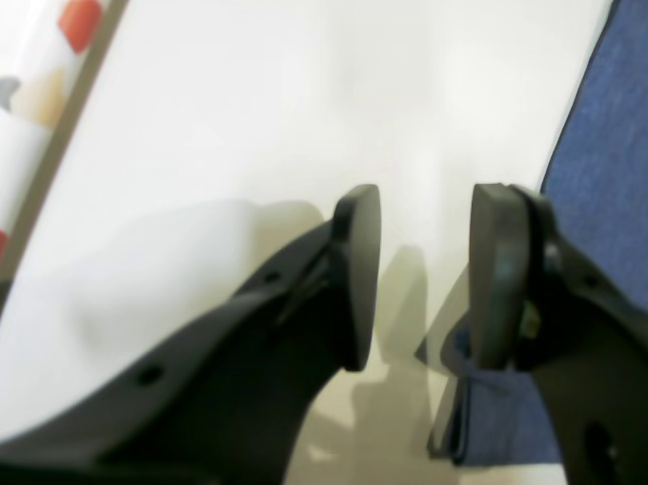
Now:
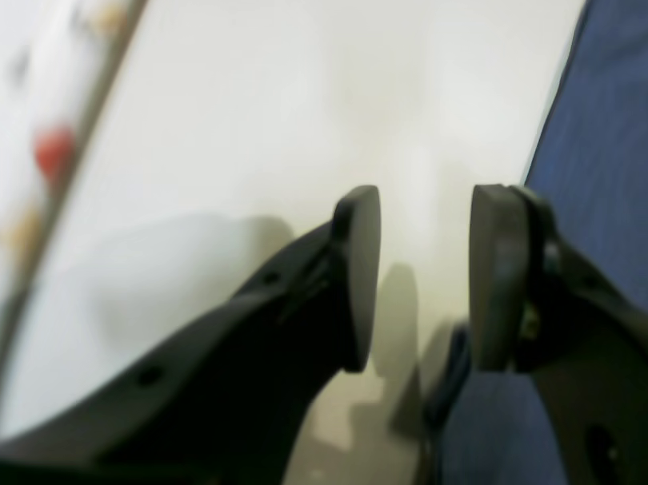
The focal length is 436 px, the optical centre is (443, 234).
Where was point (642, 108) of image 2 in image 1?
out of view
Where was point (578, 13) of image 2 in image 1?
out of view
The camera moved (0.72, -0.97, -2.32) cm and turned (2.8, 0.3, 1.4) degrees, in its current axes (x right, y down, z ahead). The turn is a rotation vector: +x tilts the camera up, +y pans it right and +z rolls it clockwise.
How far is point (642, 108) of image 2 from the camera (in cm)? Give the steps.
In image 1: out of view, so can't triangulate
Depth ~ 27.5 cm
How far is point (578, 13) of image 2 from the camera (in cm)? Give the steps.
In image 1: out of view, so can't triangulate
Depth ~ 24.8 cm
